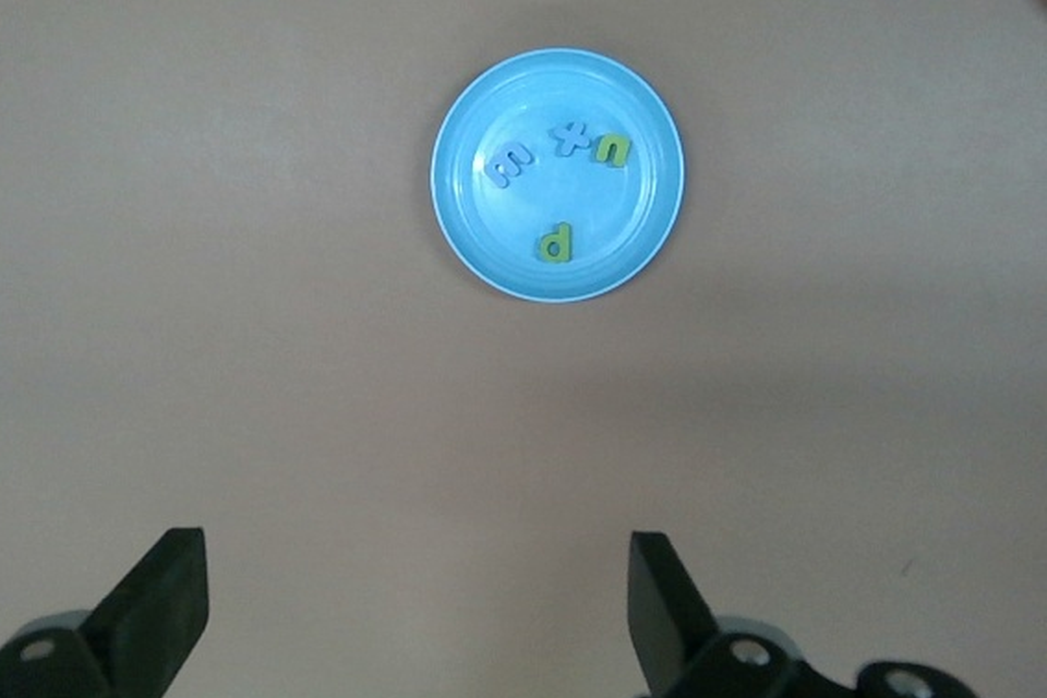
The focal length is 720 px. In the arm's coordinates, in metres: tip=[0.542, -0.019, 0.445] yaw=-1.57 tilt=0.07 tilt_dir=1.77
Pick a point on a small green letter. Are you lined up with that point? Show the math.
Small green letter: pixel (553, 246)
Where the gripper would land: (486, 321)
Offset right in the image ≈ 0.056 m
Offset up in the image ≈ 0.062 m
Image right, in the arm's axes = (cos(yaw), sin(yaw)) = (cos(-1.57), sin(-1.57)) = (0.001, -1.000)
Image up, in the arm's axes = (-sin(yaw), cos(yaw)) = (1.000, 0.001)
Move = offset right × image right + offset up × image up = 0.056 × (0.001, -1.000) + 0.062 × (1.000, 0.001) = (0.062, -0.056) m
New position = tip + move = (0.542, -0.019) + (0.062, -0.056) = (0.604, -0.075) m
Length of the move = √(0.062² + (-0.056)²) = 0.084 m
Lined up (within 0.02 m)? 0.084 ≥ 0.02, so no
